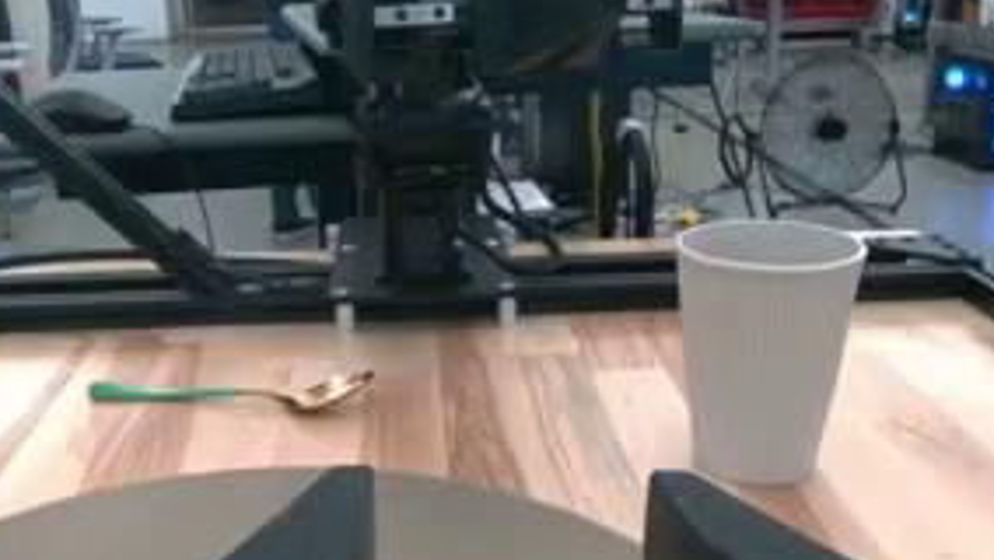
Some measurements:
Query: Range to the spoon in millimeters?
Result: 633 millimeters
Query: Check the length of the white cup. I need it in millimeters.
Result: 122 millimeters
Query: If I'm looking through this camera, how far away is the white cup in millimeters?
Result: 475 millimeters
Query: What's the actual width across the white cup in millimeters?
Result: 65 millimeters
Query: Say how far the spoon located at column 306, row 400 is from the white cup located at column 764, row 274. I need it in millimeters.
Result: 266 millimeters
